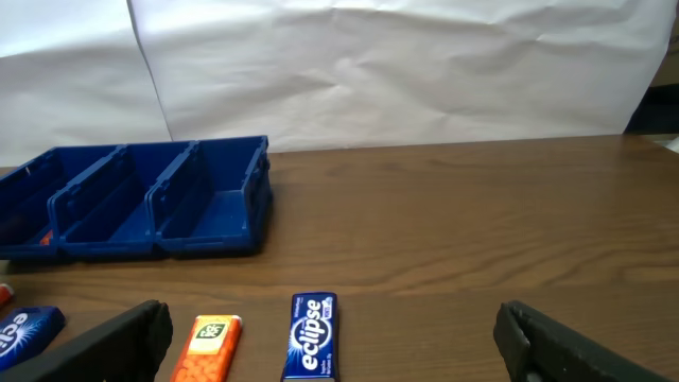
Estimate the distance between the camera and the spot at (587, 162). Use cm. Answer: 53.9
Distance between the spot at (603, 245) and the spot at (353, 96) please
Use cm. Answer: 39.7
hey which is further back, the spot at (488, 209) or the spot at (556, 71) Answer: spot at (556, 71)
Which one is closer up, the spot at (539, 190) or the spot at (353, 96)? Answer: spot at (539, 190)
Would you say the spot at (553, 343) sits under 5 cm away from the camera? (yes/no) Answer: No
